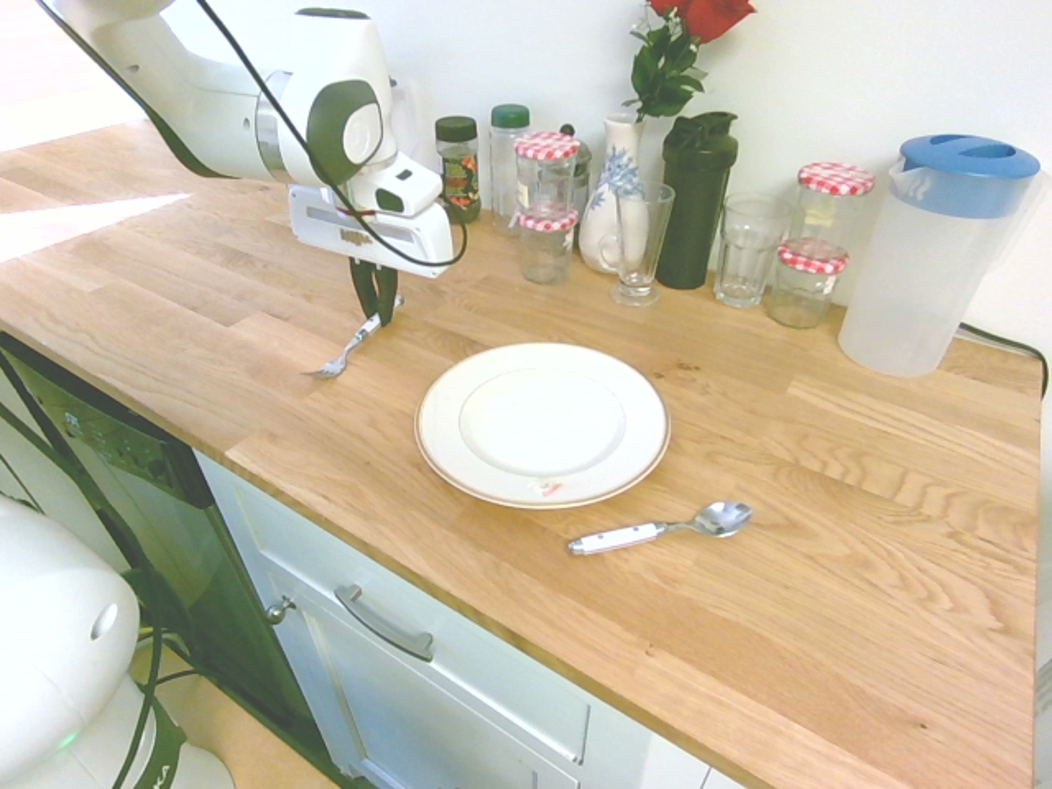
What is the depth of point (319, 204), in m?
0.719
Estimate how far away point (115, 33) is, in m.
0.432
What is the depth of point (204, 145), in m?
0.556
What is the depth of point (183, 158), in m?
0.572
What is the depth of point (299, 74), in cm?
53.9
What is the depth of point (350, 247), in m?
0.738
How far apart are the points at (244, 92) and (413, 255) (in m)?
0.225
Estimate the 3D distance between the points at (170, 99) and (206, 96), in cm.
3.0
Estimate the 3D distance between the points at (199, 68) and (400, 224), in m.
0.216
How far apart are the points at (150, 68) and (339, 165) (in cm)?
14.9
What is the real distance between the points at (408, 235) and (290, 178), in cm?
15.2
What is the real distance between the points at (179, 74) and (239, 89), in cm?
4.4
